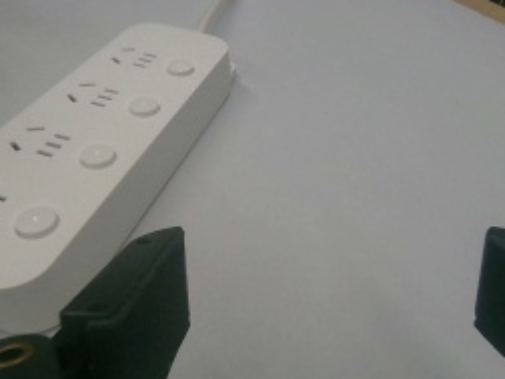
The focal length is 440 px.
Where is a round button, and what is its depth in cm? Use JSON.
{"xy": [39, 221], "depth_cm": 16.4}
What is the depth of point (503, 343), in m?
0.09
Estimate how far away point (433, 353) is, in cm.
18.3
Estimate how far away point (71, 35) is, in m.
0.32
